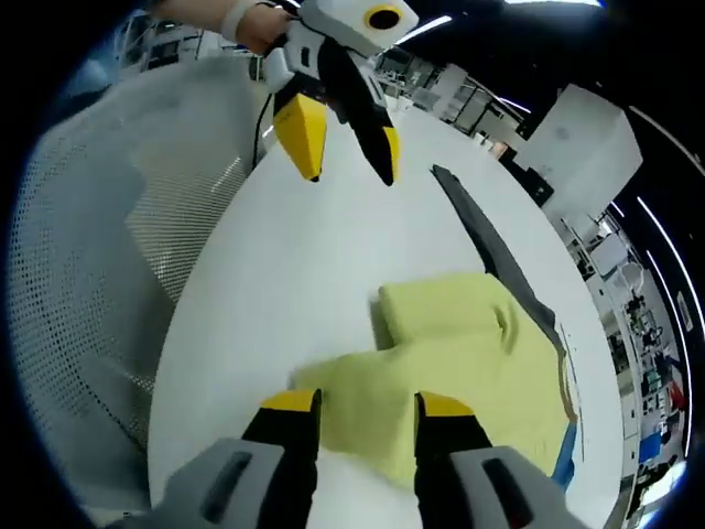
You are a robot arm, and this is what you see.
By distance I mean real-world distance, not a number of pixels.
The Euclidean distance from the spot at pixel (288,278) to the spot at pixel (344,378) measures ten centimetres.
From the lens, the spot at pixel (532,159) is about two hundred seven centimetres away.
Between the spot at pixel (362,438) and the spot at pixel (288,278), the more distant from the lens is the spot at pixel (288,278).
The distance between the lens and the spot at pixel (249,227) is nineteen centimetres.
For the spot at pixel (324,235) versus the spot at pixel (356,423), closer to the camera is the spot at pixel (356,423).
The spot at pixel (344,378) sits thirteen centimetres from the camera.
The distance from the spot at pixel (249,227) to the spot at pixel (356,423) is nineteen centimetres.
